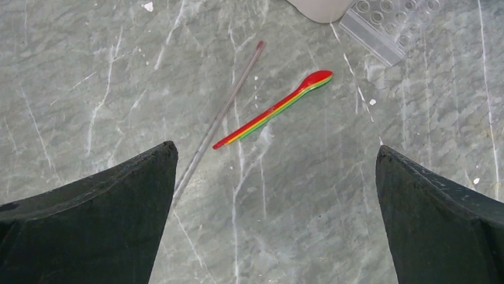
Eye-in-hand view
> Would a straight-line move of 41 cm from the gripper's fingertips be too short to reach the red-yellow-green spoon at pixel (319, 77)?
No.
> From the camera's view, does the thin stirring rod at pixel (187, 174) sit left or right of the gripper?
Left.
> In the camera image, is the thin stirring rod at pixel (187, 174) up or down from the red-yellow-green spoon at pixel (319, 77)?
Down.
